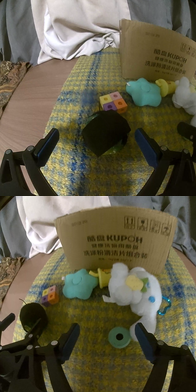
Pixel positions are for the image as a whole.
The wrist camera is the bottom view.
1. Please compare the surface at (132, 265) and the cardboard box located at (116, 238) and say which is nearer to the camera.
The cardboard box located at (116, 238)
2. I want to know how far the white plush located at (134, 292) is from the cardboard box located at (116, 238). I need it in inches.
~4.2 inches
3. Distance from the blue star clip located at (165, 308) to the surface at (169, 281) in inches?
~3.2 inches
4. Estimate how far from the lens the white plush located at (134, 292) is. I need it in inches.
~4.6 inches
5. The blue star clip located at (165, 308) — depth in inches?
~5.7 inches
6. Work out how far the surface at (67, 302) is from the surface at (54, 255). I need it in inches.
~11.1 inches
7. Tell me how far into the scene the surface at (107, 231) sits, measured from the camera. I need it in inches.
~5.4 inches
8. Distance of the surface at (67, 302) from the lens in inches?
~7.6 inches
